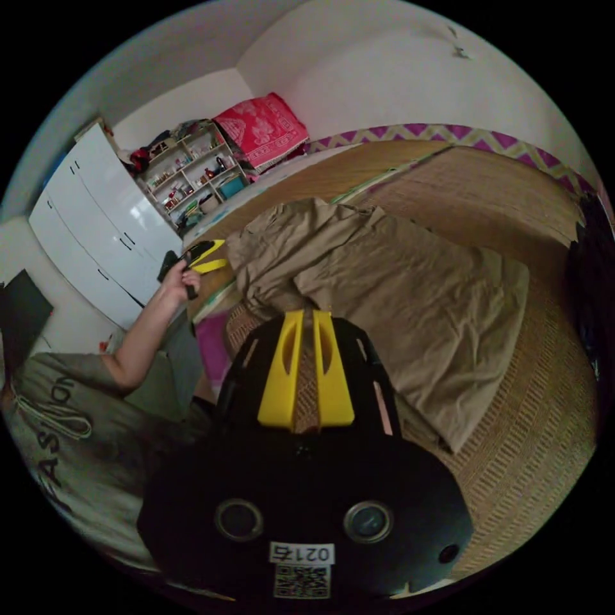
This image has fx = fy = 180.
distance between the surface at column 172, row 330 and the surface at column 288, row 177 ... 2.61 meters.
sensor-to-surface at column 288, row 177 distance ... 1.31 meters.
the surface at column 238, row 204 depth (from camera) ... 1.44 meters.
the surface at column 455, row 346 or the surface at column 211, row 193 in front ... The surface at column 455, row 346.
